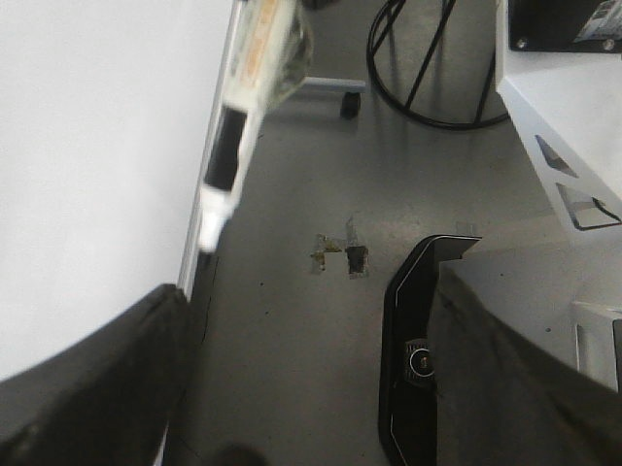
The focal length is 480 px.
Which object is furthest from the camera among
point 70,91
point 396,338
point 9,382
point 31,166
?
point 396,338

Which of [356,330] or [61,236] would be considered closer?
[61,236]

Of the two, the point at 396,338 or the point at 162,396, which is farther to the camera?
the point at 396,338

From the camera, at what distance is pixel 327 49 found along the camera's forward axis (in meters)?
1.285

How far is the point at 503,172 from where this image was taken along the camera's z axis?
45.56 inches

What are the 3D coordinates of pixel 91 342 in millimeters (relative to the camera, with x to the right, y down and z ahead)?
(-39, 23, 85)

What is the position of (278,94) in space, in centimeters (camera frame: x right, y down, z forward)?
(-1.2, -4.1, 16.6)

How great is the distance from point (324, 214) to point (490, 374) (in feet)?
3.514

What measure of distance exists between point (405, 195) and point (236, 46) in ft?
3.385

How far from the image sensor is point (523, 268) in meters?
0.651

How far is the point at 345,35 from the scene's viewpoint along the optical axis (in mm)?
1297

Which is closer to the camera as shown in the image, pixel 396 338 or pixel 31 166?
pixel 31 166

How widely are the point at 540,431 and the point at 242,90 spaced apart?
0.126 metres

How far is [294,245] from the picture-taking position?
1138 mm

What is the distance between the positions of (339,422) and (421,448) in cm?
20.0

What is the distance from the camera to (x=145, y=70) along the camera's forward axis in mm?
436

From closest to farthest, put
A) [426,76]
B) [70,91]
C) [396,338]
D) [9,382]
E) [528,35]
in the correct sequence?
[9,382] < [70,91] < [528,35] < [396,338] < [426,76]

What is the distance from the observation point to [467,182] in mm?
1155

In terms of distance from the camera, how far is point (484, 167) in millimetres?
1164

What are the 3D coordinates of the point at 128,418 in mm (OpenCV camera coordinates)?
(-32, 36, 84)

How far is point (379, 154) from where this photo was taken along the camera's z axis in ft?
3.919

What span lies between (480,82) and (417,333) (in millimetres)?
691

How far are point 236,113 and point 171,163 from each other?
316 mm
